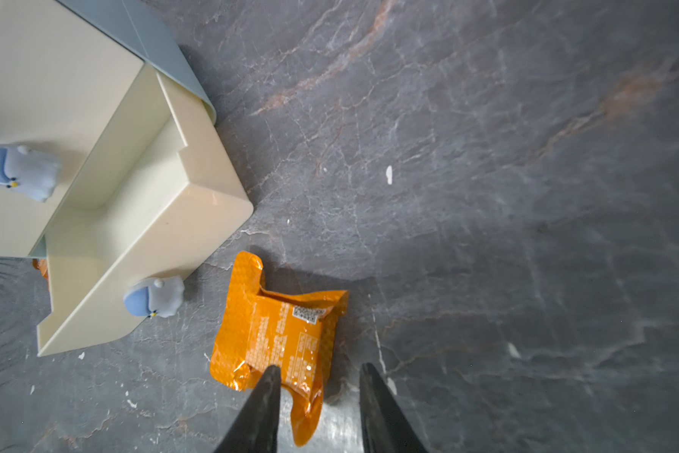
Q: Are the gripper and the orange cookie at pixel [275, 327] aligned to within 1 centimeter? Yes or no?
A: No.
Q: Lateral shift needed to align the end effector with the open bottom drawer at pixel [216, 186]? Tell me briefly.
A: Around 5.7 centimeters to the left.
Q: remaining TCP advance to the orange cookie at pixel [275, 327]? Tell me briefly.
A: About 2.8 centimeters, forward only.
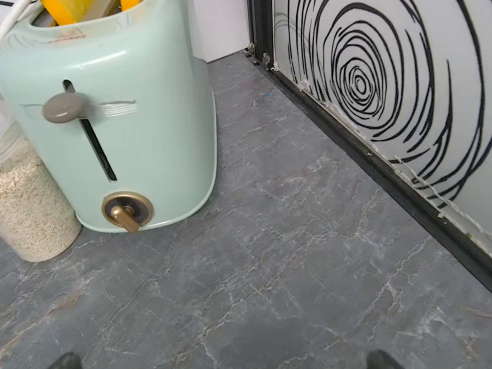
Q: Lateral shift needed to align the end effector with the mint-green toaster at pixel [108, 116]? Tell me briefly.
A: Around 7.5 centimeters to the left.
Q: remaining TCP advance to the mint-green toaster at pixel [108, 116]? Tell me briefly.
A: About 14.0 centimeters, forward only.
